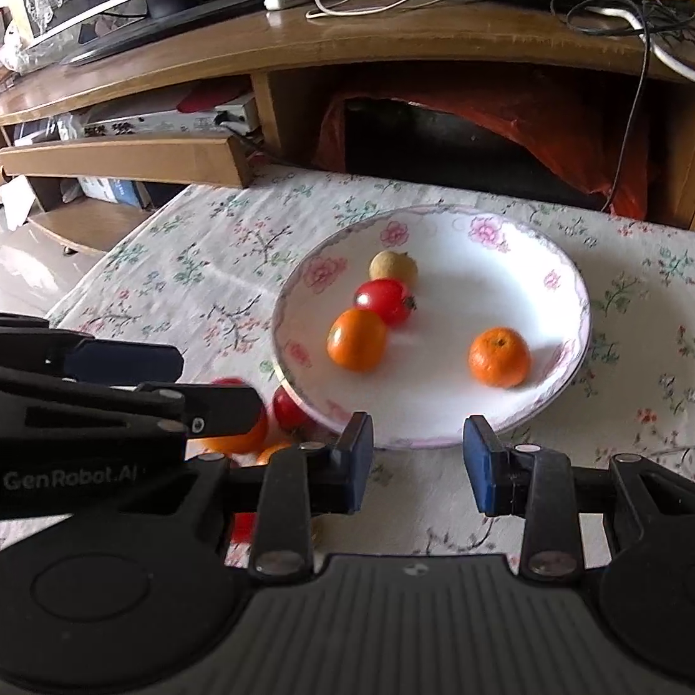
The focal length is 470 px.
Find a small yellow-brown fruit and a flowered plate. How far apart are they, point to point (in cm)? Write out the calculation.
Small yellow-brown fruit: pixel (388, 265), depth: about 28.8 cm
Flowered plate: pixel (489, 271), depth: about 30.6 cm
Gap in the image plane: about 6.6 cm
Depth gap = 30.6 - 28.8 = 1.8 cm
Distance = sqrt(gap in the image plane^2 + depth gap^2) = sqrt(6.6^2 + 1.8^2) = 6.8 cm
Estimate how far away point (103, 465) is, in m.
0.08
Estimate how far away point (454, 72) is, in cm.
43.2
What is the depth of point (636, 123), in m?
0.46
